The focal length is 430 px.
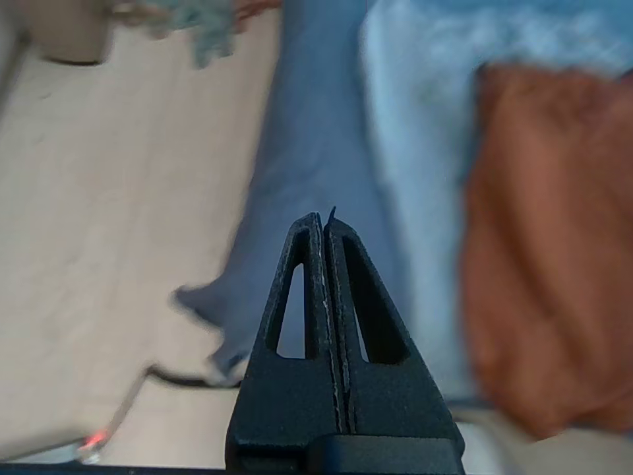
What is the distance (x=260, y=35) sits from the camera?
1312mm

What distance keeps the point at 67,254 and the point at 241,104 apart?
630mm

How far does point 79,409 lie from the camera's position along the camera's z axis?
93.1 centimetres

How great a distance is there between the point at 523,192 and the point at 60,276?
3.329 ft

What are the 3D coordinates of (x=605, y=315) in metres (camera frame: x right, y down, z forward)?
(0.328, 0.089, 0.507)

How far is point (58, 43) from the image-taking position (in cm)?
113.6

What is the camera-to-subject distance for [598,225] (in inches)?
20.06

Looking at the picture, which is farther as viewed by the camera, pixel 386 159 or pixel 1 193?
pixel 1 193

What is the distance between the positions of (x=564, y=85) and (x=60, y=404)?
1.12 m

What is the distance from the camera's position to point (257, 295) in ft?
1.57

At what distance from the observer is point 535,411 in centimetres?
49.5

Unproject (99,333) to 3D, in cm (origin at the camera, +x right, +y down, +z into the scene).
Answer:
(-52.6, 23.2, 98.6)

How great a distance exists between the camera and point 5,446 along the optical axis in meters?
0.88

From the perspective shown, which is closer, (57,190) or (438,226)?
(438,226)

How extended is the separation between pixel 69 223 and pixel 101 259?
0.418 ft

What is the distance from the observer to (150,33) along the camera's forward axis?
4.031 ft

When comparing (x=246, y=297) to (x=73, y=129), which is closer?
(x=246, y=297)

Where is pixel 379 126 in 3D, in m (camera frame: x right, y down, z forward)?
(0.071, -0.127, 0.499)

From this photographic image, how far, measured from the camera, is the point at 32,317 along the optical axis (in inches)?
37.94

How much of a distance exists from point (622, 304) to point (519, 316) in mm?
126

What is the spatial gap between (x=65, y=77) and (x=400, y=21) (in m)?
1.05
